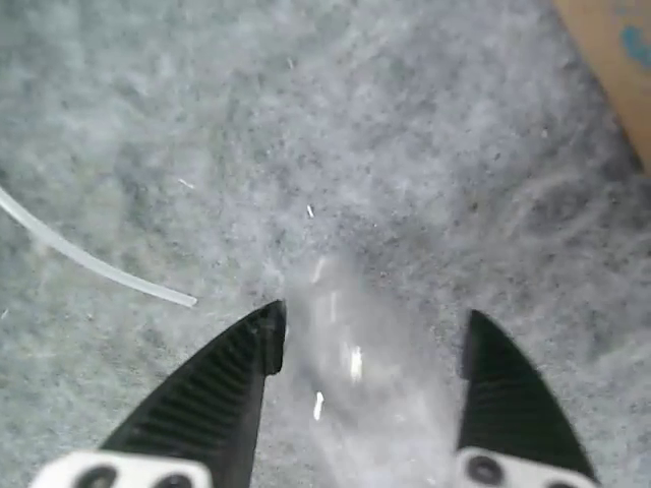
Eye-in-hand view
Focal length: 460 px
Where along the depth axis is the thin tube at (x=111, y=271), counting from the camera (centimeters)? approx. 13.6 centimetres
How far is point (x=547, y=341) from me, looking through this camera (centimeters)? approx. 14.9 centimetres
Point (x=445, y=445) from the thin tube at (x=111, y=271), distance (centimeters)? approx. 13.2 centimetres
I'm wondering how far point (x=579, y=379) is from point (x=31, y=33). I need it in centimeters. approx. 18.9 centimetres
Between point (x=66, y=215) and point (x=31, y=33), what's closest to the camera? point (x=31, y=33)
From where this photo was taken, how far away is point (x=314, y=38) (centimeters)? approx. 10.8 centimetres
